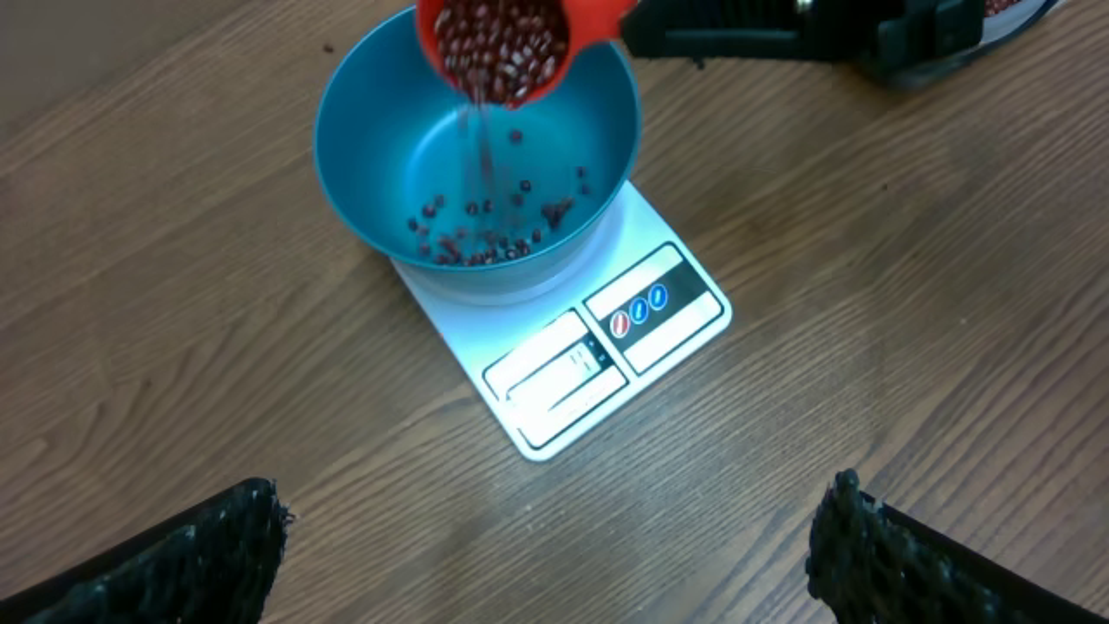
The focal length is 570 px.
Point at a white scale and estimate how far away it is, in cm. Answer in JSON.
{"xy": [567, 338], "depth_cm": 33.1}
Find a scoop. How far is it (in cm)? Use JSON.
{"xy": [591, 32], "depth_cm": 21.6}
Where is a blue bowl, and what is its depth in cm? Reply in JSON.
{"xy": [399, 127], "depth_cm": 33.7}
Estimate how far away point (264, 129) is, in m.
0.416
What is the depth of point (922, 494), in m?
0.314
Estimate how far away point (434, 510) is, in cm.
32.4
